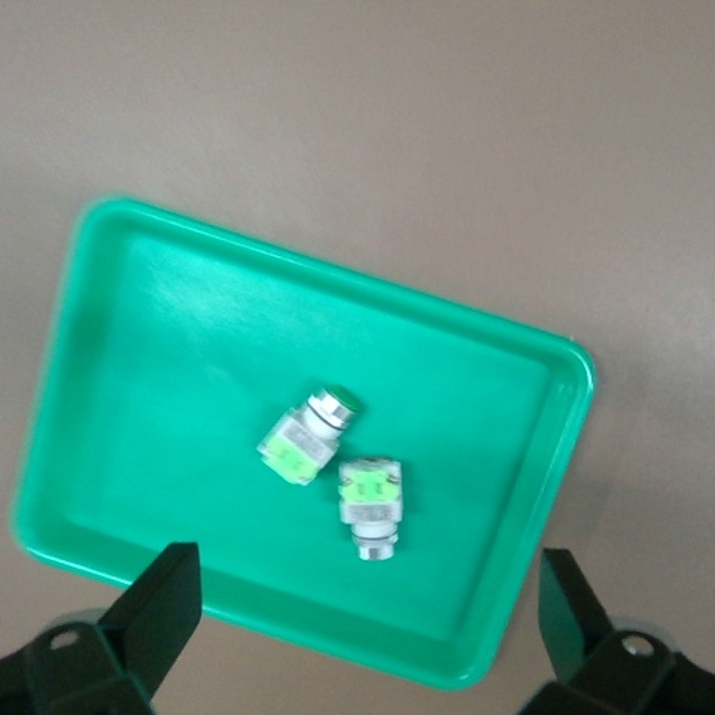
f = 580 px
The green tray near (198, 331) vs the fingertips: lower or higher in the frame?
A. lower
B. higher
B. higher
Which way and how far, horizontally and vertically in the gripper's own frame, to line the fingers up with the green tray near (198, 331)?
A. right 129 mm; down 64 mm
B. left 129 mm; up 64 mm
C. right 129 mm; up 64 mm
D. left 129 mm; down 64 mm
B. left 129 mm; up 64 mm
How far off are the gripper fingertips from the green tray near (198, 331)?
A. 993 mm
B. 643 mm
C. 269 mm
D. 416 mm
C. 269 mm
